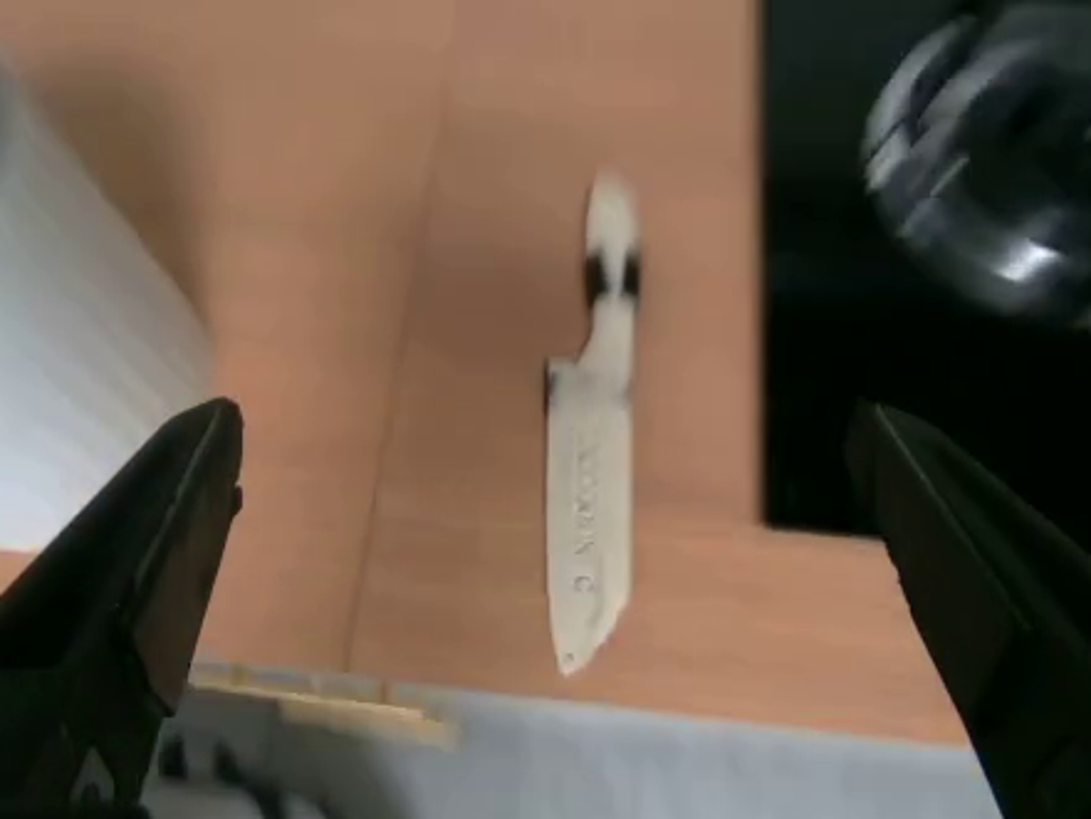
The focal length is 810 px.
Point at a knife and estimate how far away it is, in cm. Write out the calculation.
Pixel: (590, 379)
Edge pixels: (548, 423), (630, 425)
Size in pixels = sqrt((630 - 548)^2 + (425 - 423)^2) = 82 px
Physical size: about 4.3 cm
Depth = focal length * physical size / size in pixels = 810 * 4.3 / 82 = 42.5 cm
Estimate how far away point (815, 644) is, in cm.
40.3
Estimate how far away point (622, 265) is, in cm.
46.0
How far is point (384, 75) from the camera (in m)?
0.538
